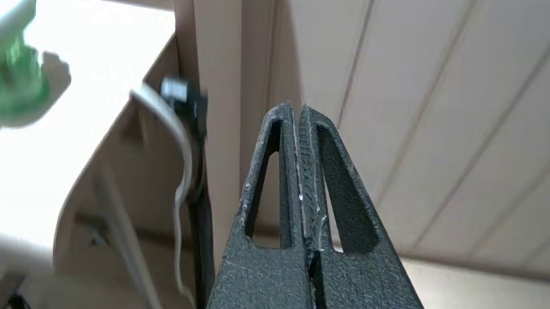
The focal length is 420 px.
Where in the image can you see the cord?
[188,162]

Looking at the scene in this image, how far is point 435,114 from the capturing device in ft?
2.085

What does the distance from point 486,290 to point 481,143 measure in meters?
0.507

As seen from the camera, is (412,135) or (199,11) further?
(412,135)

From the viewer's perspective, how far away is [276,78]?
0.631 metres

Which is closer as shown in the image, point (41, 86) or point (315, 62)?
point (41, 86)

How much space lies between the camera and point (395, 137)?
688 mm

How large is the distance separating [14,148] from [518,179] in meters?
0.734

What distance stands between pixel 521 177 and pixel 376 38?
0.369 meters

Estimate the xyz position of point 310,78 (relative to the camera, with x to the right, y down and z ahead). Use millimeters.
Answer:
(51, -114, 625)

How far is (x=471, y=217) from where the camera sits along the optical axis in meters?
0.824

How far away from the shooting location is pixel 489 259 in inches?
36.84

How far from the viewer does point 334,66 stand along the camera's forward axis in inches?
23.67

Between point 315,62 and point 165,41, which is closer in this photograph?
point 165,41

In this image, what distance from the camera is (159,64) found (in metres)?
0.326

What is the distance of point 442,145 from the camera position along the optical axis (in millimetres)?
683

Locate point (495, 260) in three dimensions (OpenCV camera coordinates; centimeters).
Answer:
(47.7, 22.9, 93.5)

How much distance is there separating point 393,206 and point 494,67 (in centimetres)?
35.9
